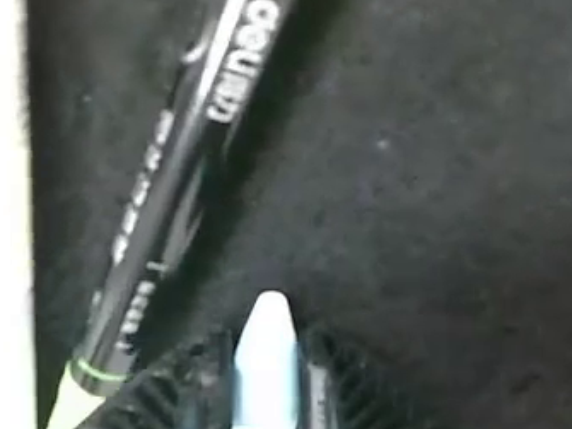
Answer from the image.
In this picture, how far from the camera is point (4, 233)?
a: 19 centimeters
b: 11 centimeters
c: 31 centimeters
d: 50 centimeters
b
how far between point (444, 252) and point (176, 134)
a: 9 centimeters
b: 4 centimeters
c: 2 centimeters
d: 19 centimeters
b
I want to know how far point (149, 159) is from the camera.
a: 6 centimeters
b: 11 centimeters
b
Give the 3D distance separating point (4, 233) and point (388, 411).
a: 13 centimeters
b: 3 centimeters
c: 6 centimeters
d: 27 centimeters
c
Give the depth of point (176, 134) relative to the camera.
a: 6 centimeters
b: 10 centimeters
b
What's the distance from my viewpoint to point (410, 129)?
a: 11 centimeters
b: 6 centimeters
c: 20 centimeters
d: 3 centimeters
a
Does point (388, 411) lie beyond 6 centimeters of the camera?
a: Yes
b: No
a
